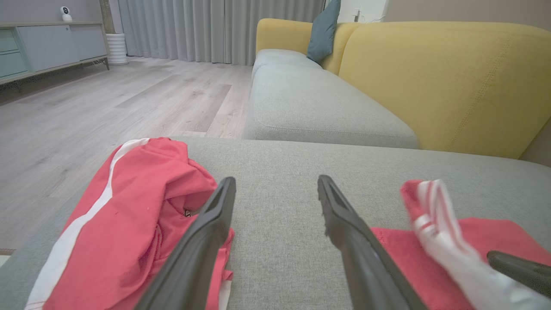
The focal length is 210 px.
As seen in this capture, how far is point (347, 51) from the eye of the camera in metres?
1.389

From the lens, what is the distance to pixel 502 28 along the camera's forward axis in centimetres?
51.3

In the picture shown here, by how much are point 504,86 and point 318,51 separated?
1.474m

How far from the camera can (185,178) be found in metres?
0.228

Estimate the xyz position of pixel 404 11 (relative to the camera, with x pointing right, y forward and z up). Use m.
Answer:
(0.827, 1.304, 0.982)

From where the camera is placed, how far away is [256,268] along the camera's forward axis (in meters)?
0.205

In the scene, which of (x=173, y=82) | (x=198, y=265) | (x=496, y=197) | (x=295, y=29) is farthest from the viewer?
(x=295, y=29)

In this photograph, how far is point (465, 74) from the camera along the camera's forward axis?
570 mm

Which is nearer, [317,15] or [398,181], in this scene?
[398,181]

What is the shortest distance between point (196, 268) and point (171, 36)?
410.0 centimetres

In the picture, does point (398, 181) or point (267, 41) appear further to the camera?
point (267, 41)

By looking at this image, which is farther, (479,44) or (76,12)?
(76,12)

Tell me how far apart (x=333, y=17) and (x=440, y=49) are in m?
1.213

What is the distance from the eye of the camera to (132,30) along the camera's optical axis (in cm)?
314.8

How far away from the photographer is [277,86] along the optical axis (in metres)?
0.906

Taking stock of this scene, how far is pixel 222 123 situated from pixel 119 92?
1.108 metres

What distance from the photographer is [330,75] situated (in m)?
1.315

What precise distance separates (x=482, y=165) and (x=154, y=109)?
176.7cm

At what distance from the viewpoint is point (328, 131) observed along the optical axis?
2.057 ft

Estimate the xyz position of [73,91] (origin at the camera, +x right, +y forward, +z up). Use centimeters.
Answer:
(-171.5, 169.9, 62.1)

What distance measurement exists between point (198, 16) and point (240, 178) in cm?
375.0

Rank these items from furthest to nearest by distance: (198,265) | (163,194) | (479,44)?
(479,44) → (163,194) → (198,265)

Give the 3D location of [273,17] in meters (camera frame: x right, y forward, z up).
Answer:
(-0.035, 3.170, 2.251)
